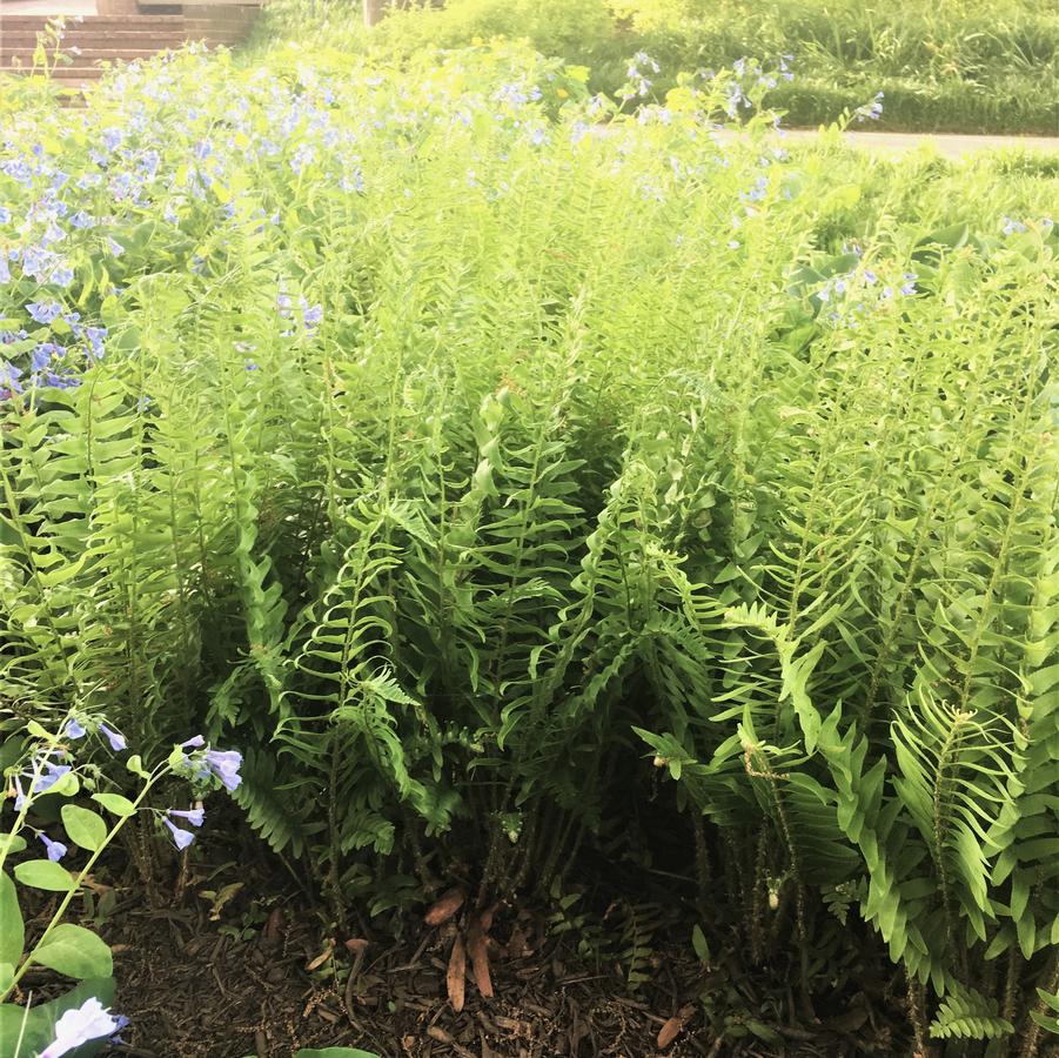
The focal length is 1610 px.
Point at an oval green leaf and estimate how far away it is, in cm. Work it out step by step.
Location: (74, 952)
Opposite edges: (40, 944), (113, 962)
Size in pixels = √((113 − 40)² + (962 − 944)²) = 75 px
Actual size ≈ 5.2 cm
Depth = focal length × actual size / size in pixels = 1610 × 5.2 / 75 = 111.6 cm
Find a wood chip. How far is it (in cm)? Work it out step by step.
Location: (480, 958)
Opposite edges: (473, 921), (487, 998)
Size in pixels = √((487 − 473)² + (998 − 921)²) = 78 px
Actual size ≈ 6.7 cm
Depth = focal length × actual size / size in pixels = 1610 × 6.7 / 78 = 138.3 cm
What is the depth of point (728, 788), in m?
1.27
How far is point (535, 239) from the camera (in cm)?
163.2
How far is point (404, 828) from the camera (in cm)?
140.8
